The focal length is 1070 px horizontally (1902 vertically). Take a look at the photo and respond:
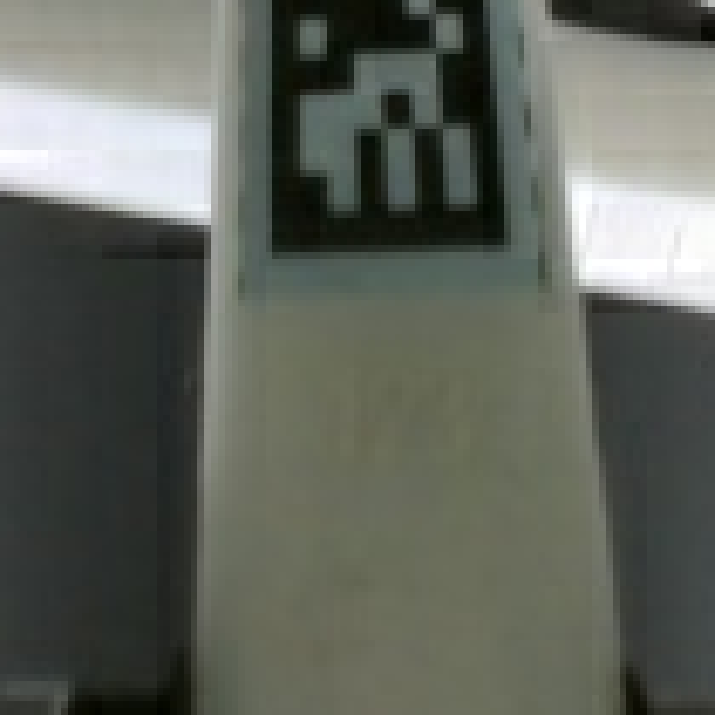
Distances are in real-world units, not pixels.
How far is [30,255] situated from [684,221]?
181mm

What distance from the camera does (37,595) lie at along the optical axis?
0.388 metres

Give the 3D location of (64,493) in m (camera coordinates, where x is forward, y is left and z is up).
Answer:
(0.359, 0.097, -0.025)

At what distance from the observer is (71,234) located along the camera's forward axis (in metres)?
0.304

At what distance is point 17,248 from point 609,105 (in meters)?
0.169

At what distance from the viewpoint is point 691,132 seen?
24.7 centimetres

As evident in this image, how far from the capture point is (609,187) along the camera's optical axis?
0.243 m

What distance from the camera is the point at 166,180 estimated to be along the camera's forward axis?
0.247 metres

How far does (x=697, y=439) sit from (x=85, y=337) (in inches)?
7.26

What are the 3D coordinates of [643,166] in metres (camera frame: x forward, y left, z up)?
(0.244, -0.065, 0.024)

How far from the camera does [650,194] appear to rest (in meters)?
0.243

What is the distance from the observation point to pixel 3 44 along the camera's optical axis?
24.2cm

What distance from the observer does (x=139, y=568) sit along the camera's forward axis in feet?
1.235

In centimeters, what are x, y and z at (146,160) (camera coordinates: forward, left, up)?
(24.4, 4.8, 2.5)

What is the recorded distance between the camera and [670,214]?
0.244m
